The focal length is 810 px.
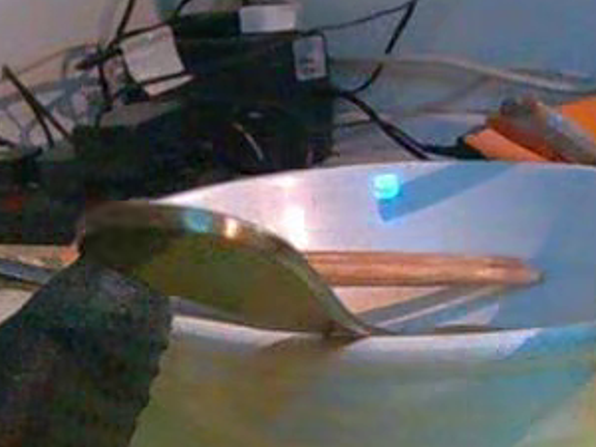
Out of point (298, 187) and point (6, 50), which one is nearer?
point (298, 187)

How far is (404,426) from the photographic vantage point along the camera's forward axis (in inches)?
4.73

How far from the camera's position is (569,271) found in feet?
0.75

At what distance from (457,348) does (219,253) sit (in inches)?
1.42

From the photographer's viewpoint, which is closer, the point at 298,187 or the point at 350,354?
the point at 350,354

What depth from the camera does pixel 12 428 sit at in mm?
68

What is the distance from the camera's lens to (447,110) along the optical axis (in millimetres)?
621

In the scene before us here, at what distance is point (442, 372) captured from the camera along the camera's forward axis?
111 mm

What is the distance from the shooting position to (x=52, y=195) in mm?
491

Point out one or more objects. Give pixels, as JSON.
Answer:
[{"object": "white bowl", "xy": [469, 332]}]

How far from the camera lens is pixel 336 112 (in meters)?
0.67

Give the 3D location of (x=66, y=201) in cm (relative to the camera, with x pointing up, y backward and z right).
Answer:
(1.3, -48.5, -13.7)

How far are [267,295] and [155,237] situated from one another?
0.02 metres

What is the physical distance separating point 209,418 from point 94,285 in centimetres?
5.6

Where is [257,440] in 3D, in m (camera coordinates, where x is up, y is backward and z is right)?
(-0.037, -0.135, -0.007)

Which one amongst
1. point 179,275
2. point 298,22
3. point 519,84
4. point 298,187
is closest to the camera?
point 179,275

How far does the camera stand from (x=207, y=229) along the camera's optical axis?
96mm
